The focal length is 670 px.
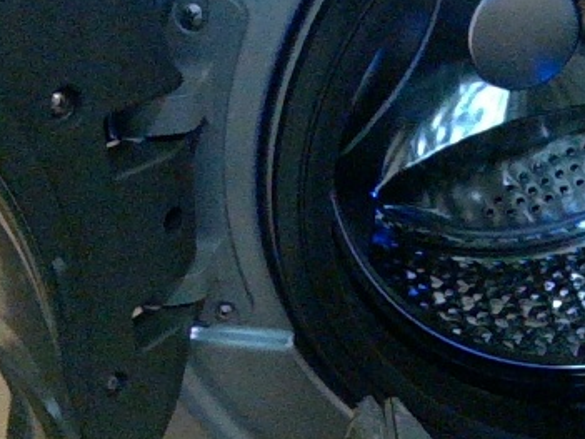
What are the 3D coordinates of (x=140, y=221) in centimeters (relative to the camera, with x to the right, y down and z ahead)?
(-5.7, 0.1, 25.3)

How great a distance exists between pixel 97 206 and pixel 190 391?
0.496 ft

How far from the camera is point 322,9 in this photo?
0.270 metres

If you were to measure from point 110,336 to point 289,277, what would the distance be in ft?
0.344

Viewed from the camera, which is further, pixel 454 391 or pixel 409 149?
pixel 409 149

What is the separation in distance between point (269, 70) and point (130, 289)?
0.345ft

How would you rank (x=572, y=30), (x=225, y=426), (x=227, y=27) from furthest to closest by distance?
(x=572, y=30) > (x=225, y=426) > (x=227, y=27)

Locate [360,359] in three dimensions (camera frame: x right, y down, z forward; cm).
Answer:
(3.7, 7.6, 35.4)

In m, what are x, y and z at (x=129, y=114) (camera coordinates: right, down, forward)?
(-0.060, -0.038, 0.253)

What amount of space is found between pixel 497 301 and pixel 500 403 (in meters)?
0.299

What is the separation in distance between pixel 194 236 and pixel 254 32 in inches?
3.49

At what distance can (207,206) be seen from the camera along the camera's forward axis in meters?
0.309

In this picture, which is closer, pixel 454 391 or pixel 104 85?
pixel 104 85

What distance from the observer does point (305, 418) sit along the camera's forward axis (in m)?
0.354

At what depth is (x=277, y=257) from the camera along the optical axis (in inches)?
12.76

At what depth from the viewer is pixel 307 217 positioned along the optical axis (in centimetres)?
31.9

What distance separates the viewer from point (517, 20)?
2.234 ft

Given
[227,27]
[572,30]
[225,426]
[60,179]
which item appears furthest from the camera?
[572,30]

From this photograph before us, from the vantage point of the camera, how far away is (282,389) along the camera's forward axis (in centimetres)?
34.6

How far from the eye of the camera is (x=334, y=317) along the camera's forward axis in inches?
13.54

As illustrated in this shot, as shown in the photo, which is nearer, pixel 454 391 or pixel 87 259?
pixel 87 259

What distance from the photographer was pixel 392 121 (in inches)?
29.73

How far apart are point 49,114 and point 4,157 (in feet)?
0.072
